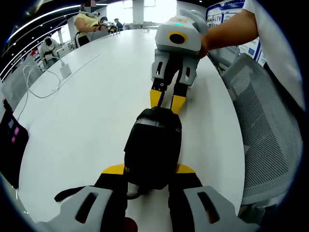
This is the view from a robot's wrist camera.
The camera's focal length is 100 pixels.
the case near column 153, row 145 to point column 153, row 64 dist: 15.6 centimetres.
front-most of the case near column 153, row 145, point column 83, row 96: The case near column 153, row 145.
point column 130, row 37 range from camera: 71.7 centimetres.
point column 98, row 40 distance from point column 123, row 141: 120.2 centimetres.
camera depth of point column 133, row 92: 23.3 centimetres.
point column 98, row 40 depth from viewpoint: 77.3 centimetres.
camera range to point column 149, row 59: 35.4 centimetres.
